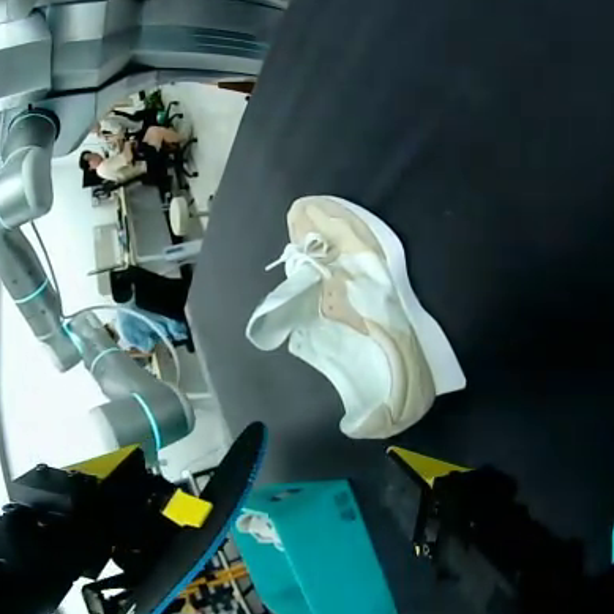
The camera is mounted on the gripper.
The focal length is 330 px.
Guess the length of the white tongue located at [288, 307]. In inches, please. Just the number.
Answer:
3.2
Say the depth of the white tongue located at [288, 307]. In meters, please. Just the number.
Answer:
0.280
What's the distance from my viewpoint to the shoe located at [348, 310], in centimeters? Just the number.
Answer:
27.5
